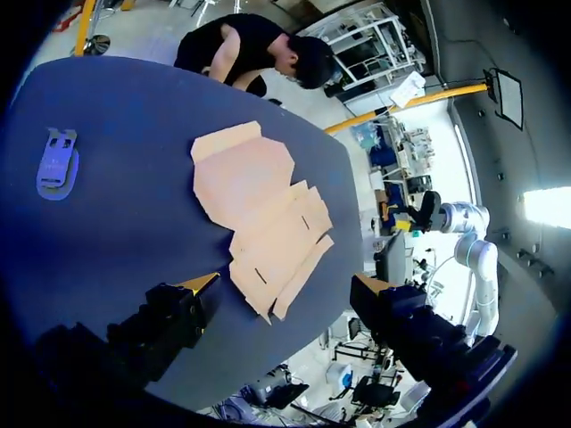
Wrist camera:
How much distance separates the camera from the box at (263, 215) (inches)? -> 15.0 in.
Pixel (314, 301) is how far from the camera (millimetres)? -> 473 mm.
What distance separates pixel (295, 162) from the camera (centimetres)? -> 49.9 cm.
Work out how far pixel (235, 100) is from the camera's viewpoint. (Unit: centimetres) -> 36.7 cm.
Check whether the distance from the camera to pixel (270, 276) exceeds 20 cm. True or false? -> True.
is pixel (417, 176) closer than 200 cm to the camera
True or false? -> False.
